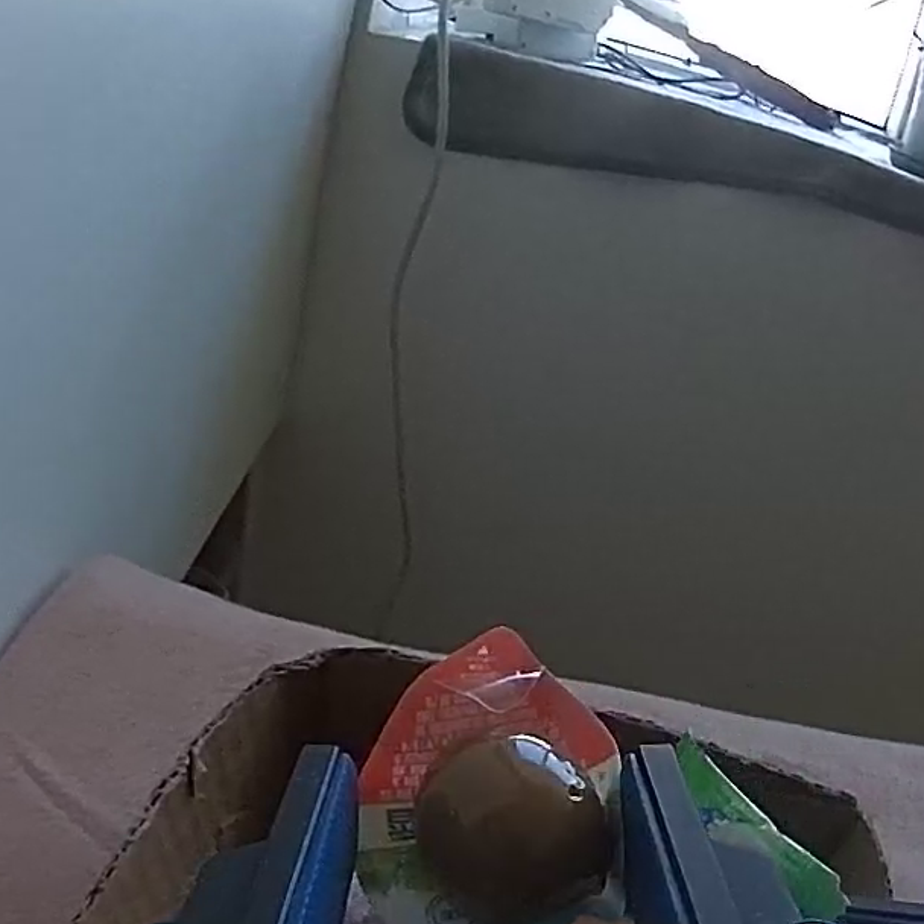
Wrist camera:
Prompt: What's the depth of the windowsill in this frame? [centimetres] Round it. Spell it out.
Response: Sixty-one centimetres.

Prompt: depth of the brown egg
[centimetres] Round it. Spell it out.
Response: Eleven centimetres.

Prompt: What gripper opening do I need for the brown egg? [centimetres] Round it. Spell it out.
Response: Two centimetres.

